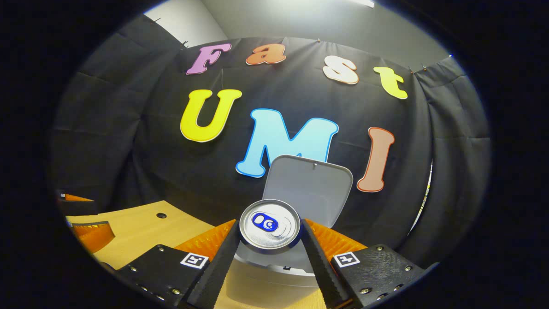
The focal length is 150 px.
far object the point at (286, 110) vs the pop can located at (270, 225): the point at (286, 110)
depth of the point at (202, 90): 60.7 centimeters
the point at (262, 112) distance from viewpoint: 53.9 centimeters
viewer distance to the point at (222, 166): 55.4 centimeters
